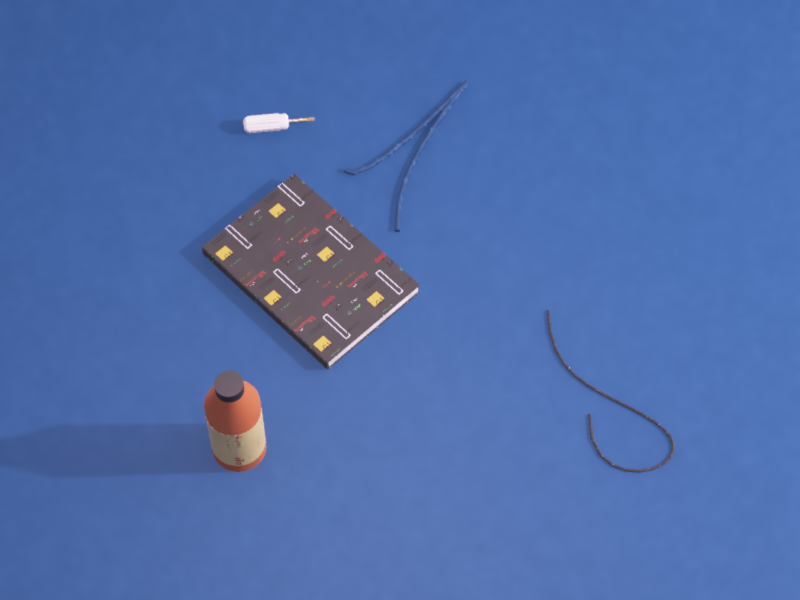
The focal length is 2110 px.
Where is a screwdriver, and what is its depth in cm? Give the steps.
Location: (269, 122)
Opposite edges: (244, 125), (314, 118)
Apparent size = √((314 - 244)² + (125 - 118)²) = 70 px
True size ≈ 8.2 cm
Depth = focal length × true size / apparent size = 2110 × 8.2 / 70 = 247.2 cm
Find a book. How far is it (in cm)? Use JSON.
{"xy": [311, 270], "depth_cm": 235.3}
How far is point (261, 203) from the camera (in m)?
2.398
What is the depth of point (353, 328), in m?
2.317
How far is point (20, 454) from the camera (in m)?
2.260
